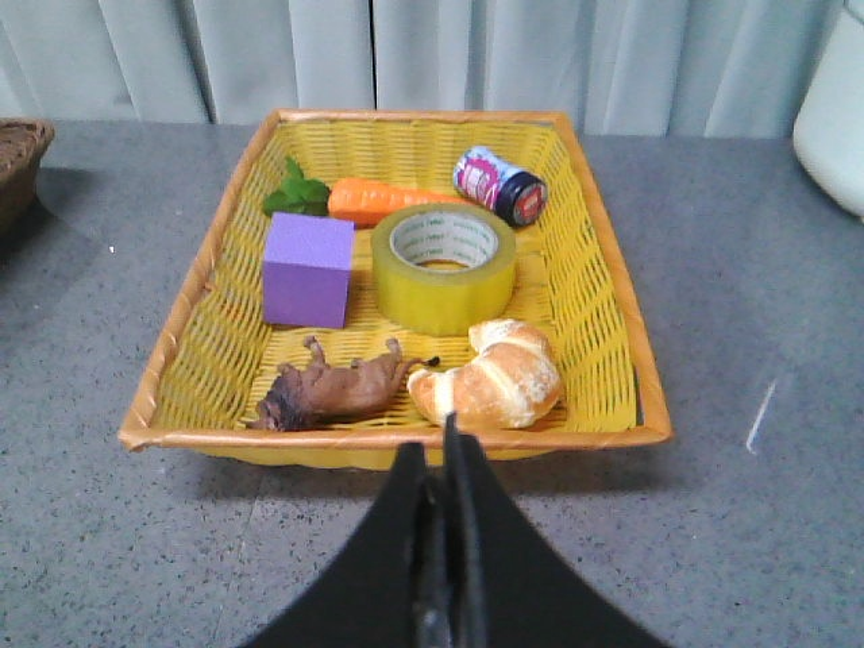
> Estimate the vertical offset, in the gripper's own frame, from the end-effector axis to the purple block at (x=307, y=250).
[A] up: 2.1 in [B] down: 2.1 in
[B]
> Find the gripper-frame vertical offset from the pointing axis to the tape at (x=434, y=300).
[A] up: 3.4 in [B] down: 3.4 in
[B]
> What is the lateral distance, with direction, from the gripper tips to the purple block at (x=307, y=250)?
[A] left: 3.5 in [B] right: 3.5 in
[A]
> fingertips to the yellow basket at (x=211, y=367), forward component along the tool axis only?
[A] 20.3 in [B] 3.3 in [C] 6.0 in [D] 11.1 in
[D]
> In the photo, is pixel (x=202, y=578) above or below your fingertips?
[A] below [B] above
[A]
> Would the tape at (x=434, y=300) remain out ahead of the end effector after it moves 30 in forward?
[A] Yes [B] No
[B]
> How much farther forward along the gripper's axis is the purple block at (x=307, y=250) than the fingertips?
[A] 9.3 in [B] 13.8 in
[B]
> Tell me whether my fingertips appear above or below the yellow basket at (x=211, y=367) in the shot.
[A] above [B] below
[B]
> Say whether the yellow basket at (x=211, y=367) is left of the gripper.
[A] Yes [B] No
[A]
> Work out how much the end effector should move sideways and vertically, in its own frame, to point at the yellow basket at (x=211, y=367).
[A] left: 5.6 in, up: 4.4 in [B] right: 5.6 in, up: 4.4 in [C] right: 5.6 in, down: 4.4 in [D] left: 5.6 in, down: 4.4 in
[D]
